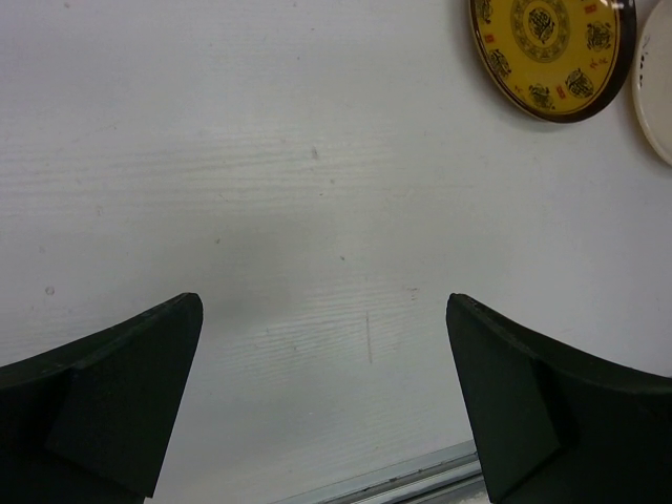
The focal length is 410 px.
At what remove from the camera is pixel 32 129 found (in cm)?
19.6

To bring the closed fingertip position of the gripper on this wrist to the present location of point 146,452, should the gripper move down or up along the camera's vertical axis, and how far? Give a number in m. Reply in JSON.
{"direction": "down", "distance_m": 0.036}

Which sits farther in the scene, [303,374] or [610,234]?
[610,234]

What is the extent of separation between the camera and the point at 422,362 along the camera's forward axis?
10.82 inches

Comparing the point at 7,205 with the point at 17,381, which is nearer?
the point at 17,381

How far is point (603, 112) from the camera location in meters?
0.32

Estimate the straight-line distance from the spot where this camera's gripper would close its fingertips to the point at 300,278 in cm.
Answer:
9.6

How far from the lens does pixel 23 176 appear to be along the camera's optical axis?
196 millimetres

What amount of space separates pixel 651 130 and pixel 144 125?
37.4 centimetres

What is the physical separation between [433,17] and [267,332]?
0.23m

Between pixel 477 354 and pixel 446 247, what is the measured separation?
0.17m

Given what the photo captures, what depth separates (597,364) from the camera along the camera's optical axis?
0.268ft

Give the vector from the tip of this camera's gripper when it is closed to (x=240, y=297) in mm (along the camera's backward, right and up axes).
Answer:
(-84, -50, -6)

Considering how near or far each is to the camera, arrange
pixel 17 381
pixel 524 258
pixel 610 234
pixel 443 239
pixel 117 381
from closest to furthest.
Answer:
1. pixel 17 381
2. pixel 117 381
3. pixel 443 239
4. pixel 524 258
5. pixel 610 234

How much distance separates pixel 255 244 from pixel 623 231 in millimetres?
299

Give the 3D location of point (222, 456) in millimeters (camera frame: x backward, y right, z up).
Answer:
(-233, -67, -114)

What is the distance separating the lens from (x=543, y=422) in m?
0.08

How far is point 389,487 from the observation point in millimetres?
270

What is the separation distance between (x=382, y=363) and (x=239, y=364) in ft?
0.30

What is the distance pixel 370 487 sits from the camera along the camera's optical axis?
0.27 metres

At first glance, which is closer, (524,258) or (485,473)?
(485,473)

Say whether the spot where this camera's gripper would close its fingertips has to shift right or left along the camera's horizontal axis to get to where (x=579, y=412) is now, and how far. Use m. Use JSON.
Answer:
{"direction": "right", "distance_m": 0.046}

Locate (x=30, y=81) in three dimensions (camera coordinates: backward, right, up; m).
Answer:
(-0.195, -0.149, 0.085)

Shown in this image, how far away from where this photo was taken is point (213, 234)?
22.7 cm

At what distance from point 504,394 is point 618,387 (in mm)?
39

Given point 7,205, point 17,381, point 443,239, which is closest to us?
point 17,381

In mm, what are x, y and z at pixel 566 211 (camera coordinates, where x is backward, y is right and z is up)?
(-312, 174, 35)
